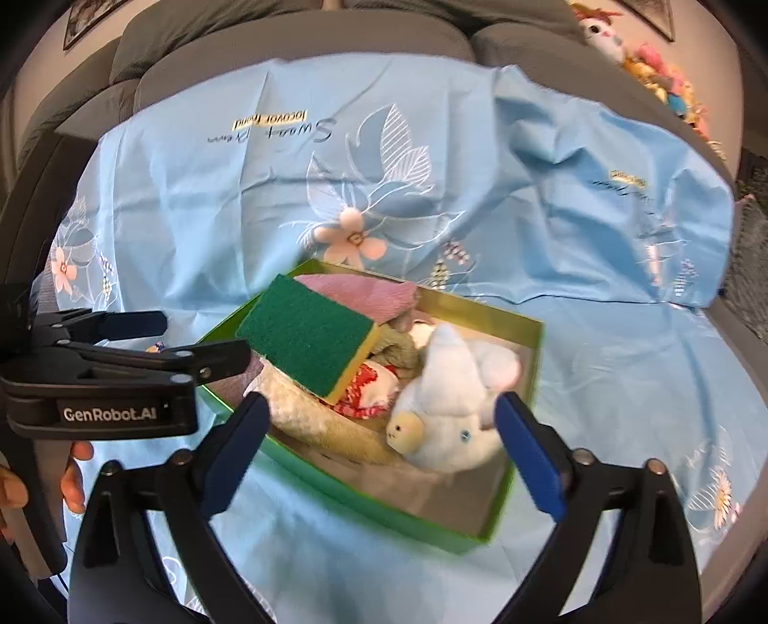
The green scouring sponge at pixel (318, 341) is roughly 5.9 centimetres across.
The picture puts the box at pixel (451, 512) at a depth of 17.5 centimetres.
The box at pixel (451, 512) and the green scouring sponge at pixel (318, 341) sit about 15.8 centimetres from each other.
